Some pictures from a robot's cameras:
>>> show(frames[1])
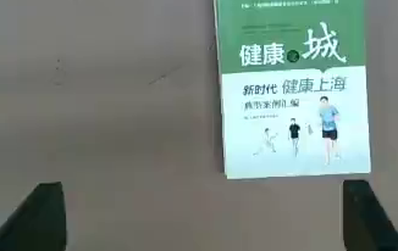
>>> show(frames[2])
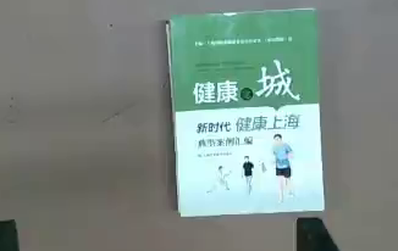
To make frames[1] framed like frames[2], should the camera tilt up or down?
up
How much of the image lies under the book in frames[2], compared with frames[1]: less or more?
less
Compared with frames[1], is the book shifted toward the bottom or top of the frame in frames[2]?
bottom
